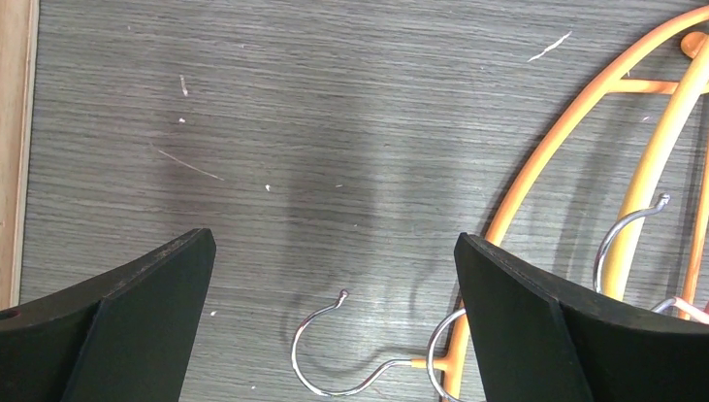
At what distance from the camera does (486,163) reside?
21.8cm

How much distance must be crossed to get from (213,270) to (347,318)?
0.075 m

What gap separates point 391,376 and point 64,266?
18.4 centimetres

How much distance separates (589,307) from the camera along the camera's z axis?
0.082 m

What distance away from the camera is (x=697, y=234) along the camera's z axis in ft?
0.721

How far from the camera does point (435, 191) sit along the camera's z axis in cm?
21.8

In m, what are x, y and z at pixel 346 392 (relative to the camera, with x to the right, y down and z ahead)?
(-0.004, 0.098, 0.216)

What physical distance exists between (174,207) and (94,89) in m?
0.073

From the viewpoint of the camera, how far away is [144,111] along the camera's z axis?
0.210 m

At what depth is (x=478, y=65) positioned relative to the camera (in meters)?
0.213

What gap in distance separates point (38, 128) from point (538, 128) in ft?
0.848

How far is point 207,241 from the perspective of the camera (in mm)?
144

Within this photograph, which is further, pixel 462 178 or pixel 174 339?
pixel 462 178

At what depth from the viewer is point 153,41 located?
207 mm

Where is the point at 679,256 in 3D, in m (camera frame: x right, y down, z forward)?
(0.170, 0.029, 0.224)

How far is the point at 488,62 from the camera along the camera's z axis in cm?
21.3

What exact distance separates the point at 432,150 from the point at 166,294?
5.85 inches

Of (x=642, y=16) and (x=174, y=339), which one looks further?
(x=642, y=16)

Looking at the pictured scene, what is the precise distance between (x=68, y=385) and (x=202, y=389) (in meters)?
0.173

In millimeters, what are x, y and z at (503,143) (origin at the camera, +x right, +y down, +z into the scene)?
(76, -30, 217)

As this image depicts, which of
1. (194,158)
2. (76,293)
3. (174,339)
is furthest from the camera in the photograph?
(194,158)

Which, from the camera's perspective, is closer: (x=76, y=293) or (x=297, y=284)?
(x=76, y=293)

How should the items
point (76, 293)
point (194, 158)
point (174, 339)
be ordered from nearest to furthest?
1. point (76, 293)
2. point (174, 339)
3. point (194, 158)
